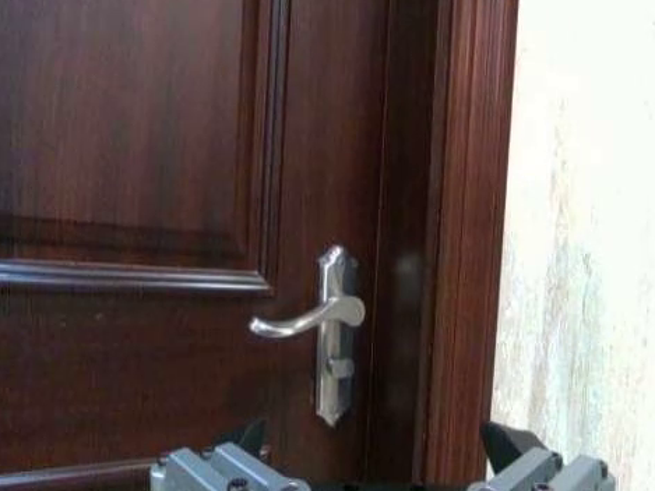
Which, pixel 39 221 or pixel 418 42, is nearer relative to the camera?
pixel 39 221

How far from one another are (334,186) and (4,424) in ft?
1.13

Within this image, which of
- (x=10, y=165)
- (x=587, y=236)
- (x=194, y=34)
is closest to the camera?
(x=10, y=165)

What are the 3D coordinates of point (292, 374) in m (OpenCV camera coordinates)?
(-0.036, 0.104, 0.483)

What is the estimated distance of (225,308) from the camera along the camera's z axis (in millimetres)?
460

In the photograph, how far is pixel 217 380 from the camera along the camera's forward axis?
0.46 meters

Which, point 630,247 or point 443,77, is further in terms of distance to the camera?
point 630,247

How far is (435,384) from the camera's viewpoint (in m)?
0.43

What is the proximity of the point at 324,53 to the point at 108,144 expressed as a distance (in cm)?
22.3

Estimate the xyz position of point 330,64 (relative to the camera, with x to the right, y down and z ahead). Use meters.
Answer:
(0.004, -0.145, 0.494)

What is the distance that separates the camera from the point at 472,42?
0.43 m

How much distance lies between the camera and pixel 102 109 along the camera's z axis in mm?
423

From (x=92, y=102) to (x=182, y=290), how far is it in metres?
0.15

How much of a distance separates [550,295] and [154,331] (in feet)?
1.36

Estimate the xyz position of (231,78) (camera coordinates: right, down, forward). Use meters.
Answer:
(-0.094, -0.123, 0.460)

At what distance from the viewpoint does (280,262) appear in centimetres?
48.0

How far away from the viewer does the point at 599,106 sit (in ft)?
1.68

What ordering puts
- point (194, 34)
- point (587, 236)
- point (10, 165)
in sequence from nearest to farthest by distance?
point (10, 165)
point (194, 34)
point (587, 236)

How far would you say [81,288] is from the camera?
16.36 inches

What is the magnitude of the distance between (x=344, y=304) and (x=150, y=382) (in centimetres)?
19.5

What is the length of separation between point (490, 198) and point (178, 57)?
1.029 feet

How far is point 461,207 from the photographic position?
1.400 ft

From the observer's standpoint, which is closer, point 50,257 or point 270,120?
point 50,257
